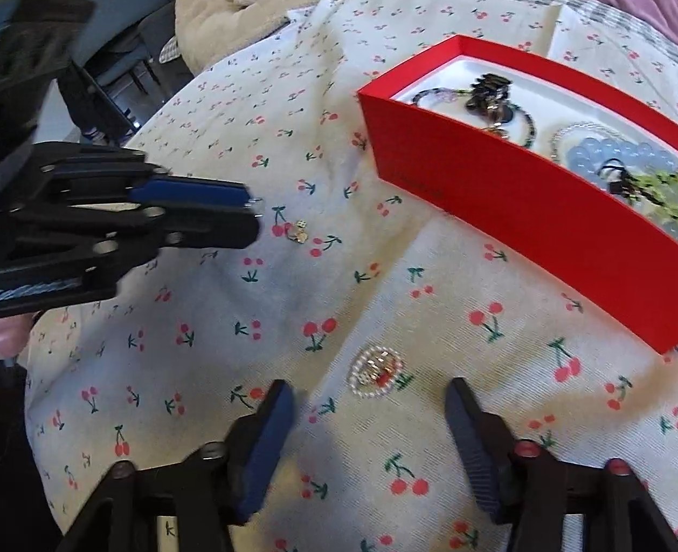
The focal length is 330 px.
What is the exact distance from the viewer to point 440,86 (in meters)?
0.152

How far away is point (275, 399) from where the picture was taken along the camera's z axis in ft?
0.333

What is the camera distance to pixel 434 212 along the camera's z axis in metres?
0.151

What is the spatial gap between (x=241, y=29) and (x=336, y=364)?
23.10 inches

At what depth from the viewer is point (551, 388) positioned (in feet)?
0.322

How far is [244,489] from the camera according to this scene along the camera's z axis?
6.6cm

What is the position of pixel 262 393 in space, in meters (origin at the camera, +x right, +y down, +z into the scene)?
(-0.033, 0.048, 0.130)

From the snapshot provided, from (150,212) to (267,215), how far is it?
3.01 inches

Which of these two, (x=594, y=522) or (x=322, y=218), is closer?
(x=594, y=522)

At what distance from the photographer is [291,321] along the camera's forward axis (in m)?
0.145

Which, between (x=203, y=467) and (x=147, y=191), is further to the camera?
(x=147, y=191)

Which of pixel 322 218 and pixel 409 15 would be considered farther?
pixel 409 15

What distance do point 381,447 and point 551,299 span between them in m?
0.089

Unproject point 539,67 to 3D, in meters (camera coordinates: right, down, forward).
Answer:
(0.104, -0.117, 0.131)

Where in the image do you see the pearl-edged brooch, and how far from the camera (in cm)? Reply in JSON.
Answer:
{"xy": [377, 370], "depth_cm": 12.3}

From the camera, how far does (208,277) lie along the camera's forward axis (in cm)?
16.6

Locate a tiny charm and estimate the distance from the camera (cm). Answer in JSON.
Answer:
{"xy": [297, 233], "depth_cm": 16.8}

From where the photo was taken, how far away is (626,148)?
0.329ft

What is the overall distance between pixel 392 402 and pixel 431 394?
0.015 metres
